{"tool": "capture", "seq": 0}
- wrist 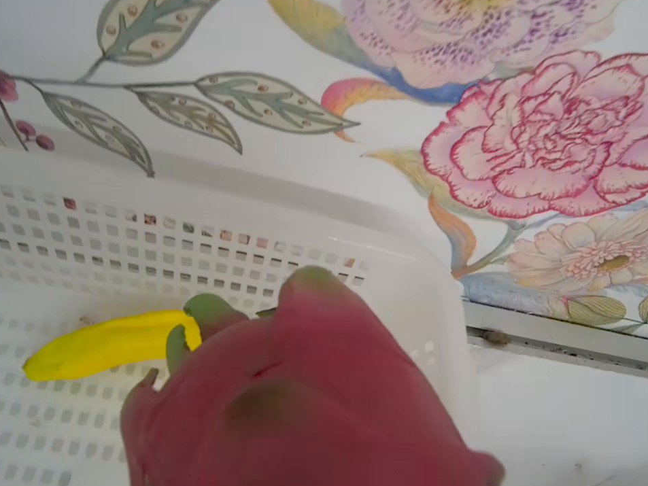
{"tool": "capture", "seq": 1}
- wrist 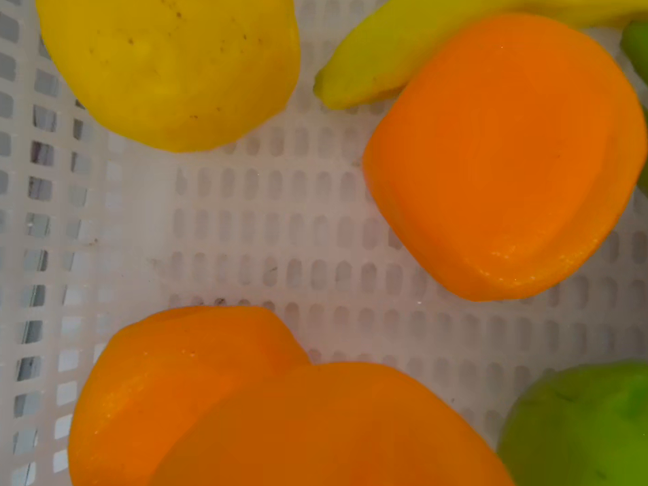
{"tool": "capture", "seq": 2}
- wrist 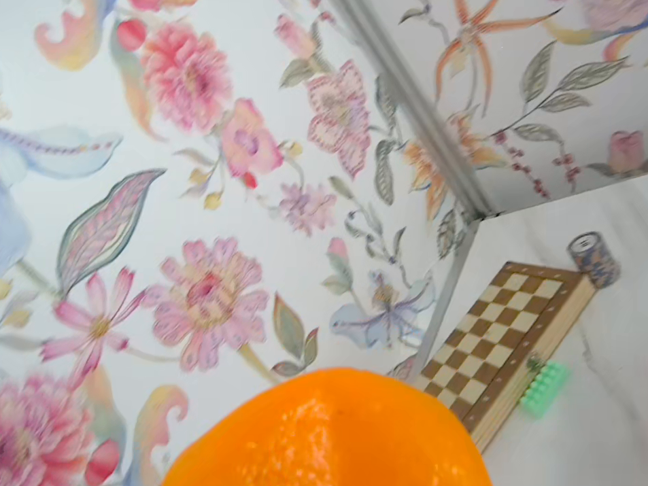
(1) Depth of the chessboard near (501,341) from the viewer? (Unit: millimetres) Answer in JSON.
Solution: {"estimate_mm": 544}
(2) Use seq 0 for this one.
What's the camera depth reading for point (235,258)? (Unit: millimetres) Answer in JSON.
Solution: {"estimate_mm": 282}
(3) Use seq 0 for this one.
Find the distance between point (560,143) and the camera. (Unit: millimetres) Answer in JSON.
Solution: {"estimate_mm": 265}
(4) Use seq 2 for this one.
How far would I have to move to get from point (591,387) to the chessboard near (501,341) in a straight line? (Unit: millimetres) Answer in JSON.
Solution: {"estimate_mm": 105}
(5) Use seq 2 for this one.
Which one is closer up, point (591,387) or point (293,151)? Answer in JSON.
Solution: {"estimate": "point (591,387)"}
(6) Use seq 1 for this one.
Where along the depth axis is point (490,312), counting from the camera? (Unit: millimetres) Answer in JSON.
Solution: {"estimate_mm": 166}
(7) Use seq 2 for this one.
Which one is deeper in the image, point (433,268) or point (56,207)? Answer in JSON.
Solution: {"estimate": "point (433,268)"}
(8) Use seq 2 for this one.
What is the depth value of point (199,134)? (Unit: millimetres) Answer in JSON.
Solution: {"estimate_mm": 558}
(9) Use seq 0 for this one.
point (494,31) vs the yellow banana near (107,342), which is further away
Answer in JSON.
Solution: {"estimate": "yellow banana near (107,342)"}
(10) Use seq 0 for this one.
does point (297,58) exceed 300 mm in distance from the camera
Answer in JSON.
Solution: {"estimate": false}
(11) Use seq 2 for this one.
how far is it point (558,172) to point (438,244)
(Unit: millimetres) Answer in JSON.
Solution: {"estimate_mm": 226}
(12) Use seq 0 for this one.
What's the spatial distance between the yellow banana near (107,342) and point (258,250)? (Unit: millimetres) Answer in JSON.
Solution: {"estimate_mm": 102}
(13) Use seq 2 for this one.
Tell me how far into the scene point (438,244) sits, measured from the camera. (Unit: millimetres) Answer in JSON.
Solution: {"estimate_mm": 820}
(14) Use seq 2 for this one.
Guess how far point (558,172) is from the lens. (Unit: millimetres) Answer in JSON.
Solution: {"estimate_mm": 772}
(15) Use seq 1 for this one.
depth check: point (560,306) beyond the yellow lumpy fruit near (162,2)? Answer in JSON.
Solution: {"estimate": true}
